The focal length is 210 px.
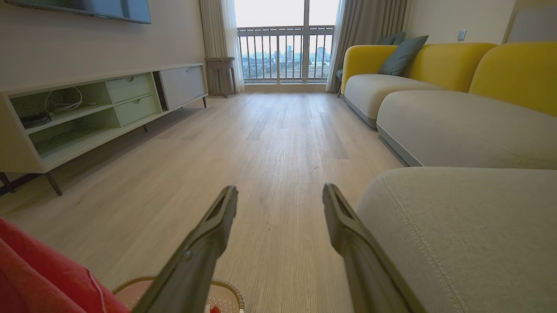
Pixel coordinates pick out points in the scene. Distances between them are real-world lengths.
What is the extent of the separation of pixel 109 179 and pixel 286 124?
143.0cm

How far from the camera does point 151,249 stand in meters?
0.754

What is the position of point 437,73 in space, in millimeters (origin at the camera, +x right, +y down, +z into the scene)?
(1371, -721, 1817)

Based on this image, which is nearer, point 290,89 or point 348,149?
point 348,149

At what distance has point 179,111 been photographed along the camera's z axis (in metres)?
2.658

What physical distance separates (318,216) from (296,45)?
12.415ft

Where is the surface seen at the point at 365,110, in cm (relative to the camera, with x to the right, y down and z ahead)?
(77.0, -40.7, 189.1)

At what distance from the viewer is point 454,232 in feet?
1.014

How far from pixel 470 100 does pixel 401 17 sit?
3.069 metres

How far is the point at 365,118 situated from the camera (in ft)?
6.324

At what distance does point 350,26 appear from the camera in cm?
345.4

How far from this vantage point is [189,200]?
3.312ft

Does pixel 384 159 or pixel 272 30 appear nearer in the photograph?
pixel 384 159

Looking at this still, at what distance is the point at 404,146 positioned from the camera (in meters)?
1.207

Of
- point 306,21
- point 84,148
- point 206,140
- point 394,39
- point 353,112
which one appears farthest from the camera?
point 306,21

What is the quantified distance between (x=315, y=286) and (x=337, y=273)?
0.083m

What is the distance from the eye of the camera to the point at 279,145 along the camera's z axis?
1601 millimetres

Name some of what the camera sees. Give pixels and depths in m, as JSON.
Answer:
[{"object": "low media cabinet", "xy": [86, 113], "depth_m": 1.181}, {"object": "balcony door", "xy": [284, 44], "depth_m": 3.905}]
